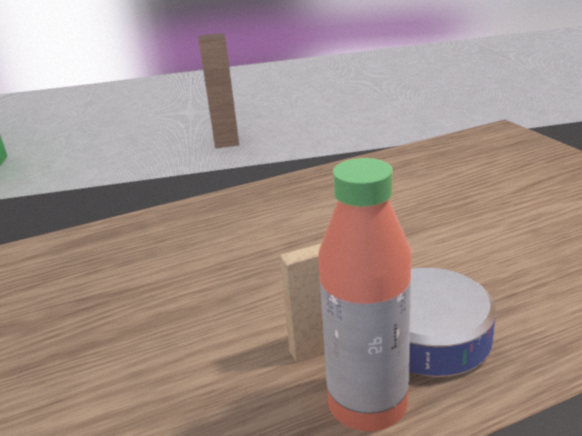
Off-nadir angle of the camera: 61°
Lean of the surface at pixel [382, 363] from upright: 0°
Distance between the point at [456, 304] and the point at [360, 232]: 5.4 inches
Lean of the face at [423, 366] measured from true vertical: 0°
